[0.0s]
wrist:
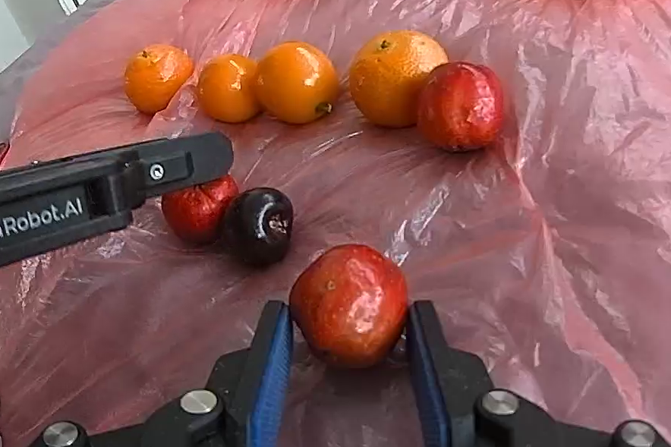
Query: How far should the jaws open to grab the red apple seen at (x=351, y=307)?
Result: 3.0 centimeters
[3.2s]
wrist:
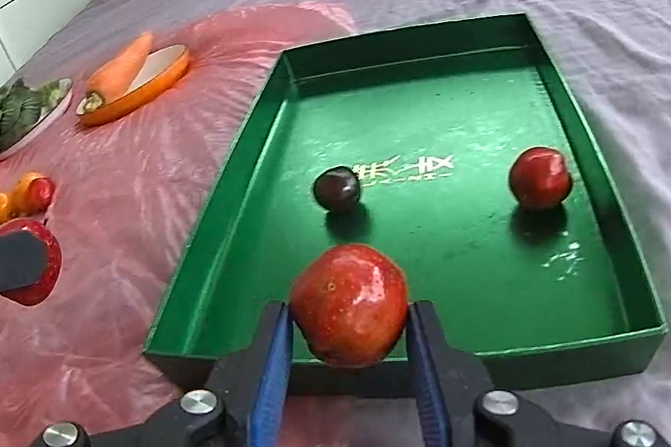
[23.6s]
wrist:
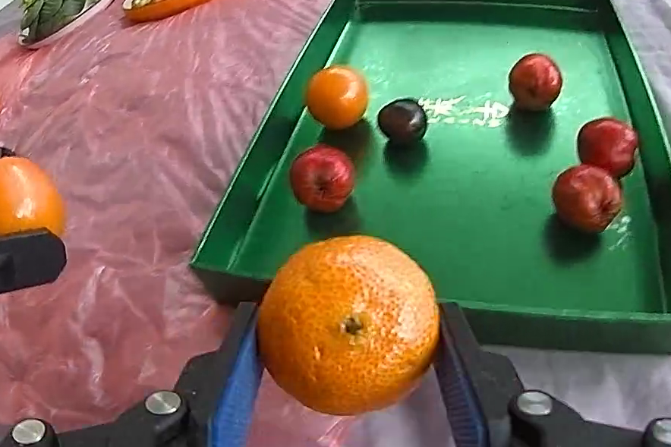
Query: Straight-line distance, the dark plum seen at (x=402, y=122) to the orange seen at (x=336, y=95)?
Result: 4.2 centimeters
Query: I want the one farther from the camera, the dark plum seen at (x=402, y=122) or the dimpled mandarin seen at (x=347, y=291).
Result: the dark plum
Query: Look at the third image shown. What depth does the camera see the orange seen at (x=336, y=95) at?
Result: 26.6 centimeters
